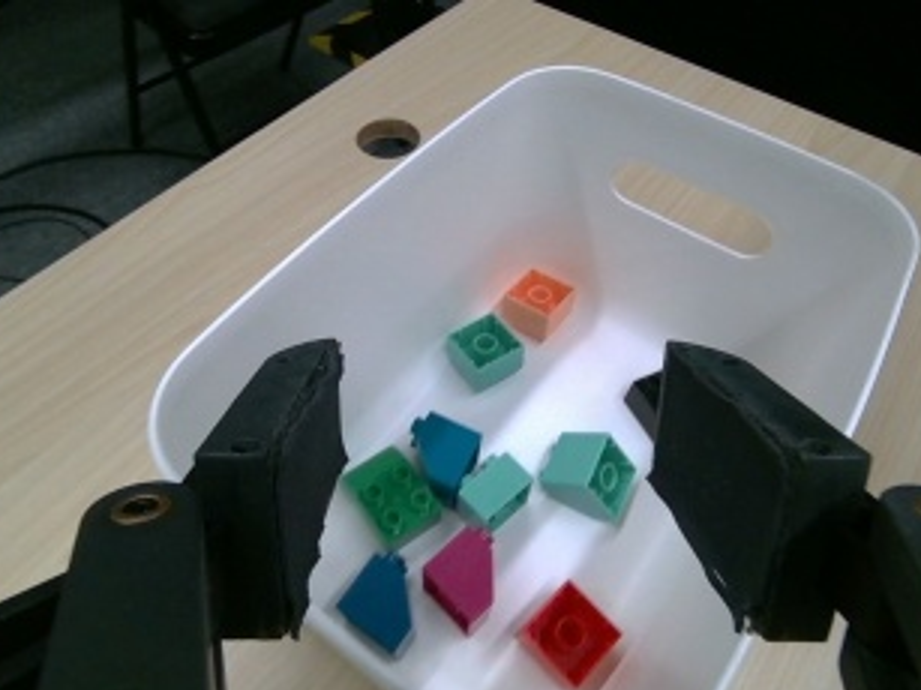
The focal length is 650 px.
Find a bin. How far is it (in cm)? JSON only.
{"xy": [865, 226], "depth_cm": 26.6}
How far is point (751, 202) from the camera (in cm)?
29.7
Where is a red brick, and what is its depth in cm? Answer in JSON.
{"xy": [577, 631], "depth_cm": 28.2}
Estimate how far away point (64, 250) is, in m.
1.305
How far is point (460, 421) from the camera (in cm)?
35.8
